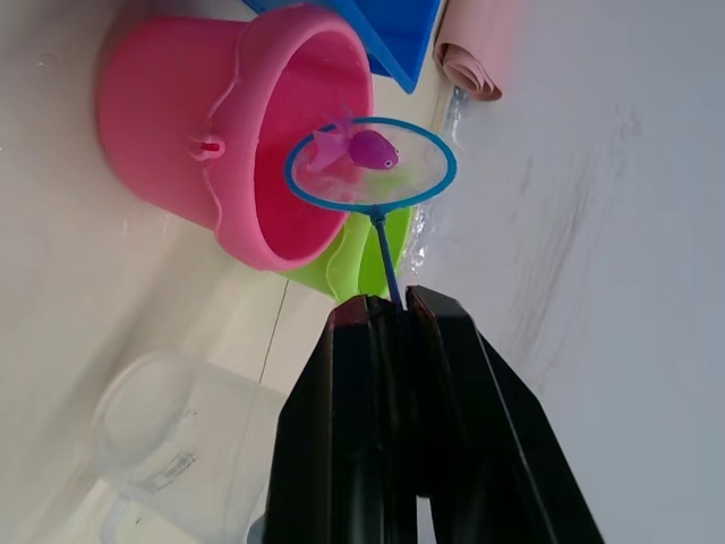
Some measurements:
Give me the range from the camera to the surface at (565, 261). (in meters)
0.636 m.
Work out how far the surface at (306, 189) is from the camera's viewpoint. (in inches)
6.5 in.
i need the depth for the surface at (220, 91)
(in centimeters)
15.5 cm.
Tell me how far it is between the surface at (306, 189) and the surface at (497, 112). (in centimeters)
59.0 cm.
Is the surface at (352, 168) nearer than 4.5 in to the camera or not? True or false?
False.
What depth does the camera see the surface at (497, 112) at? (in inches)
26.4 in.
